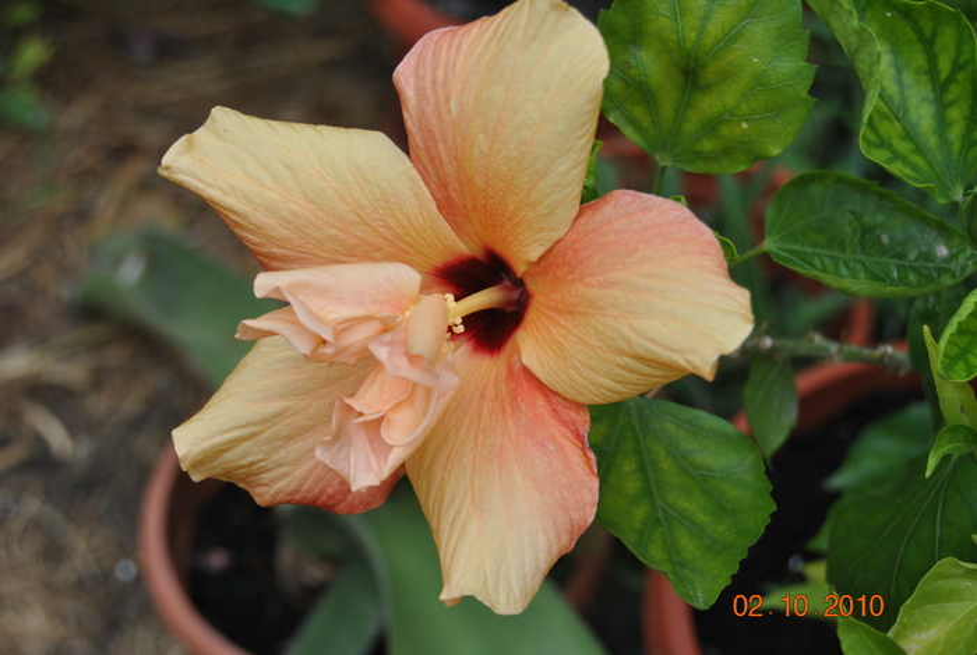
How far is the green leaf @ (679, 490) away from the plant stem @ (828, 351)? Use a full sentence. The vector from the green leaf @ (679, 490) to the plant stem @ (828, 351) has a length of 6.8 cm.
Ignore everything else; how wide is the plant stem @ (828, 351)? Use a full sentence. The plant stem @ (828, 351) has a width of 0.6 cm.
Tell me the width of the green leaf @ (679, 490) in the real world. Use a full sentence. The green leaf @ (679, 490) measures 5.1 cm across.
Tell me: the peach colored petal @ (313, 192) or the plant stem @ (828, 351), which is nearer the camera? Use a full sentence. Of the peach colored petal @ (313, 192) and the plant stem @ (828, 351), the shallower in depth is the peach colored petal.
